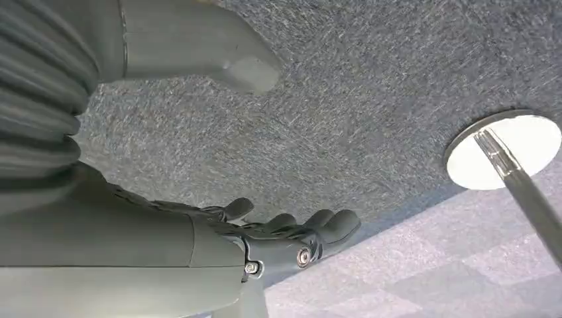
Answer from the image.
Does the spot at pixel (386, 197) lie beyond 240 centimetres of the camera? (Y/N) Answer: N
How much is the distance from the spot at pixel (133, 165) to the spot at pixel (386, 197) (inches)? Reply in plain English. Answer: Between the spot at pixel (133, 165) and the spot at pixel (386, 197), the distance is 35.0 inches.
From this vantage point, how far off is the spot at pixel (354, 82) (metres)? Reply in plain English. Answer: The estimated depth of the spot at pixel (354, 82) from the camera is 0.735 metres.
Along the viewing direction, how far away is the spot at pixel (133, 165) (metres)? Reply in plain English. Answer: Along the camera's viewing axis, the spot at pixel (133, 165) is 0.976 metres out.
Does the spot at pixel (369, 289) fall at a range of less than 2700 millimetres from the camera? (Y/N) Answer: Y
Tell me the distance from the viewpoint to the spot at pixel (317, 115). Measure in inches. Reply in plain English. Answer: The camera is separated from the spot at pixel (317, 115) by 31.8 inches.
